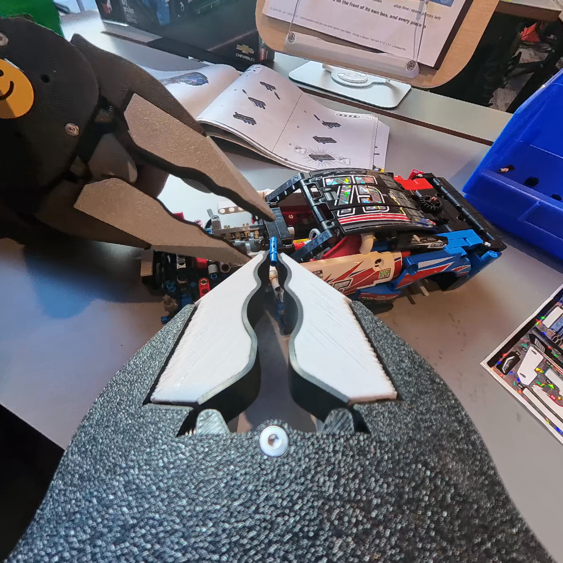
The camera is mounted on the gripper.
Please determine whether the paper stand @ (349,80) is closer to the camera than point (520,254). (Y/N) N
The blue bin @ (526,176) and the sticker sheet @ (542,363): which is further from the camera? The blue bin
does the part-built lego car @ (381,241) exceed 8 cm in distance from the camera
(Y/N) Y
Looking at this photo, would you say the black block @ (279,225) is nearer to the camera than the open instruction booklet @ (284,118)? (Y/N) Y
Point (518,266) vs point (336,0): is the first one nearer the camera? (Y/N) Y
